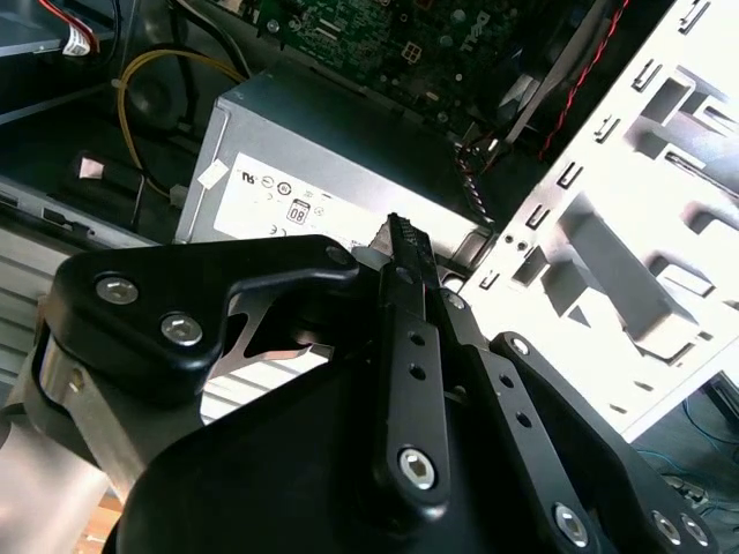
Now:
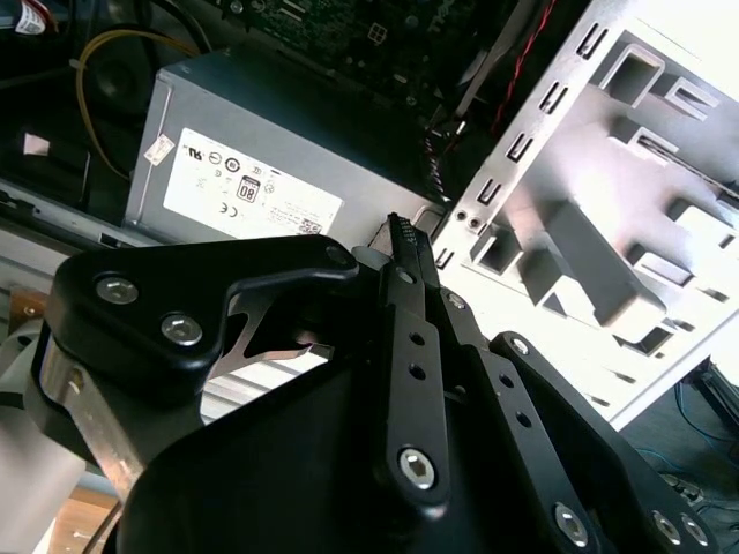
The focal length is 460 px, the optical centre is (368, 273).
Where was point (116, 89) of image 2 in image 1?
[149, 104]
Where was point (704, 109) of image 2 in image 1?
[730, 125]
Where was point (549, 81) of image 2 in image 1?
[602, 113]
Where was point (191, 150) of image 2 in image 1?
[244, 174]
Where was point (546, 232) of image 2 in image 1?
[571, 245]
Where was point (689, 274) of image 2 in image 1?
[711, 285]
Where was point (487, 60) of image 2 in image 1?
[540, 90]
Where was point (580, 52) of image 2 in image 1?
[634, 86]
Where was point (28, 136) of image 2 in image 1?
[84, 161]
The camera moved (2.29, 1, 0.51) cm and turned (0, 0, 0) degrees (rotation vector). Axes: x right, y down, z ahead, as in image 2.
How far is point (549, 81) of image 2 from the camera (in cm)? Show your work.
Match in image 1: (602, 113)
Lens distortion: small
With the camera's turn undone = (602, 113) rotated by (0, 0, 0) degrees = (602, 113)
Parallax in x = 602 - 549 = 53 px
Pixels from centre = 602 - 368 = 234 px
Depth = (focal length * move right - pixels from centre * move ahead) / parallax = (460 * 2.29 - 234 * 0.51) / 53 = (1053.4 - 119.34) / 53 = 934.06 / 53 = 17.6 cm
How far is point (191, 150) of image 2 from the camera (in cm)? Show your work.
Match in image 1: (244, 174)
Lens distortion: small
With the camera's turn undone = (244, 174) rotated by (0, 0, 0) degrees = (244, 174)
Parallax in x = 244 - 191 = 53 px
Pixels from centre = 244 - 368 = -124 px
Depth = (focal length * move right - pixels from centre * move ahead) / parallax = (460 * 2.29 - (-124) * 0.51) / 53 = (1053.4 - (-63.24)) / 53 = 1116.64 / 53 = 21.1 cm
